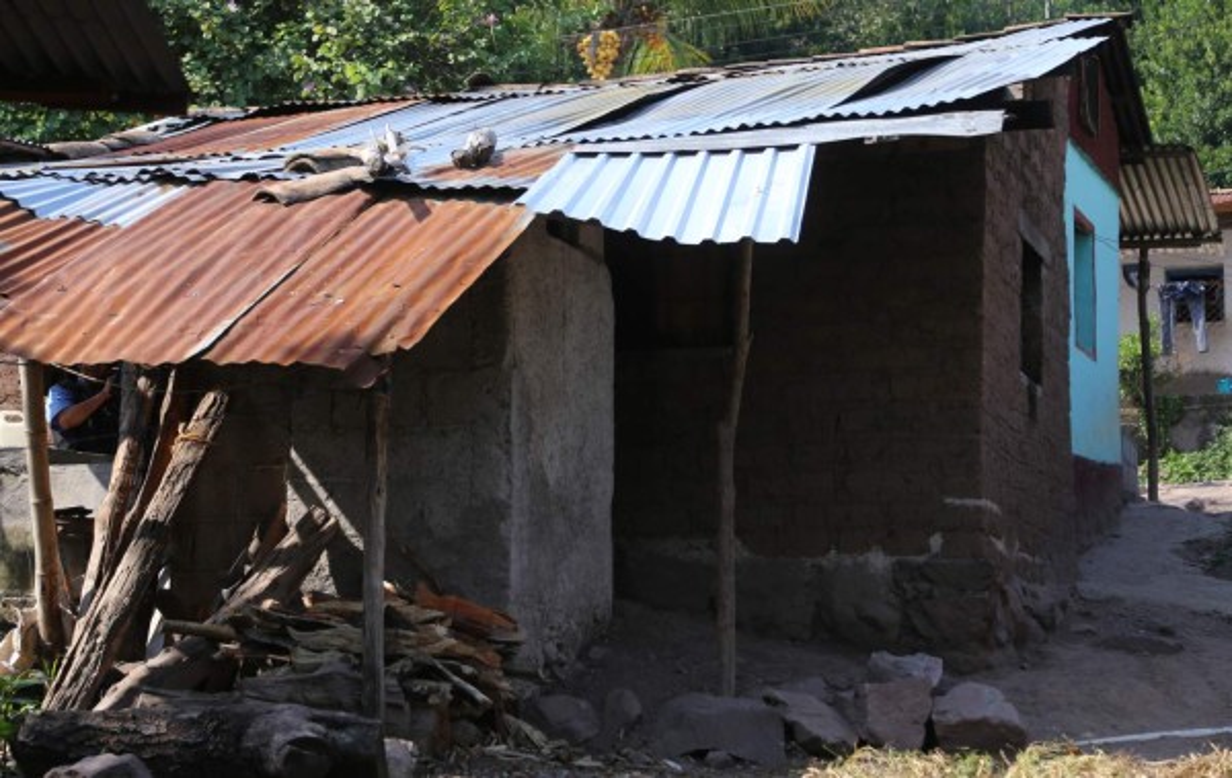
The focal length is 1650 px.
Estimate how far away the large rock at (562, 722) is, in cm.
739.8
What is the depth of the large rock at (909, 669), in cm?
823.4
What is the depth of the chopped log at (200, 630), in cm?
703.9
